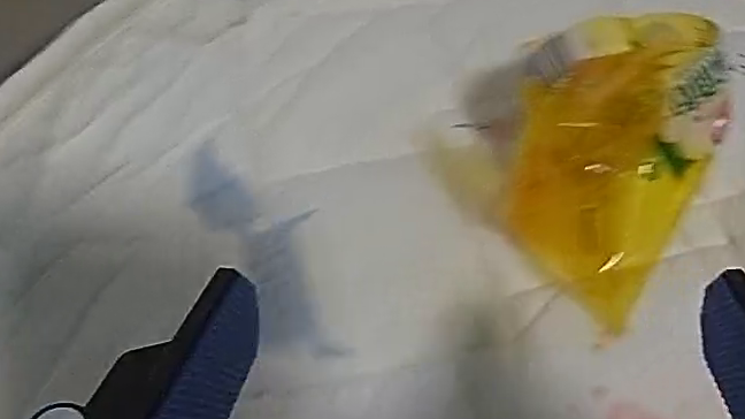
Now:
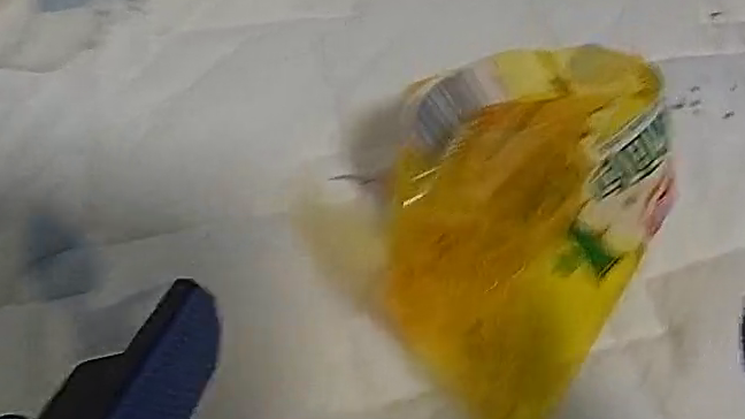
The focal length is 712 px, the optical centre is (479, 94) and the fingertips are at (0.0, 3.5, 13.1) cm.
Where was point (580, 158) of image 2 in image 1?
[658, 85]
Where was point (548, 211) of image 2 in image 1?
[637, 125]
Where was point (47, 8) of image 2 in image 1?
out of view
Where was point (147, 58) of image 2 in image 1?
[283, 35]
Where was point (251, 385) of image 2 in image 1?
[395, 285]
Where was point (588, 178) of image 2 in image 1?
[666, 99]
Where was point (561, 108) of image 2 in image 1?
[639, 58]
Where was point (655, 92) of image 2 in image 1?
[714, 43]
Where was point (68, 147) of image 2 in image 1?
[226, 103]
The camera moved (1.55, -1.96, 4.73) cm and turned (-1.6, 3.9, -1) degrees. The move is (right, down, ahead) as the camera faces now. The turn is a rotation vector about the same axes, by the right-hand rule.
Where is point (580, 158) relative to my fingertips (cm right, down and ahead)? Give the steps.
In image 1: (658, 85)
Lens distortion: small
Corrected for the turn = (658, 85) rotated by (1.6, -3.9, 1) degrees = (608, 68)
Parallax in y = 68 − 158 = -90 px
Pixels from centre = 68 − 94 = -26 px
Depth = (focal length × move down − pixels from centre × move ahead) / parallax = (712 × (-1.96) − (-26) × 4.73) / (-90) = (-1395.52 − (-122.98)) / (-90) = -1272.54 / (-90) = 14.1 cm
Right of the camera = (x − centre x) × depth / focal length = (580 − 479) × 14.1 / 712 = 2.0 cm
Down from the camera = (y − centre y) × depth / focal length = (158 − 94) × 14.1 / 712 = 1.3 cm
From the fingertips = (right, down, depth) − fingertips = (2.0, 1.3, 14.1) − (0.0, 3.5, 13.1) = (2.0, -2.2, 1.0) cm
Between the fingers? no
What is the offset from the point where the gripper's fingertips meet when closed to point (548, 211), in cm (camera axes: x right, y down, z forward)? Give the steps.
In image 1: (637, 125)
Lens distortion: small
Corrected for the turn = (637, 125) rotated by (1.6, -3.9, 1) degrees = (586, 107)
Parallax in y = 107 − 211 = -104 px
Pixels from centre = 107 − 94 = 13 px
Depth = (focal length × move down − pixels from centre × move ahead) / parallax = (712 × (-1.96) − 13 × 4.73) / (-104) = (-1395.52 − 61.49) / (-104) = -1457.01 / (-104) = 14.0 cm
Right of the camera = (x − centre x) × depth / focal length = (548 − 479) × 14.0 / 712 = 1.4 cm
Down from the camera = (y − centre y) × depth / focal length = (211 − 94) × 14.0 / 712 = 2.3 cm
From the fingertips = (right, down, depth) − fingertips = (1.4, 2.3, 14.0) − (0.0, 3.5, 13.1) = (1.4, -1.2, 0.9) cm
Between the fingers? maybe
